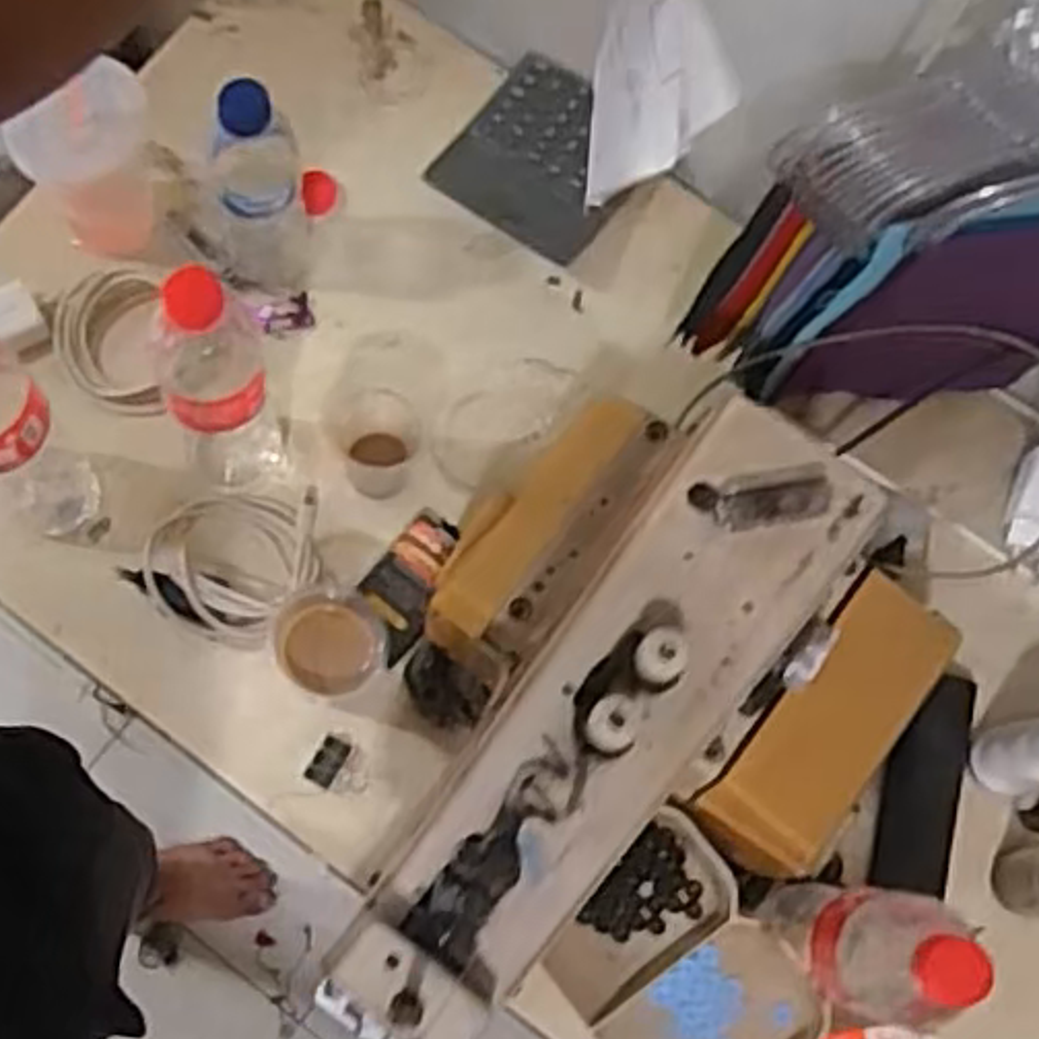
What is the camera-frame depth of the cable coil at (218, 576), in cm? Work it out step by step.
Opposite edges: (138, 570), (320, 570)
True span across the line of sight ≈ 11.9 cm
Span in pixels = 320 - 138 = 182 px
Focal length ≈ 1220 px
Depth = focal length × true span / span in pixels = 1220 × 11.9 / 182 = 79.8 cm
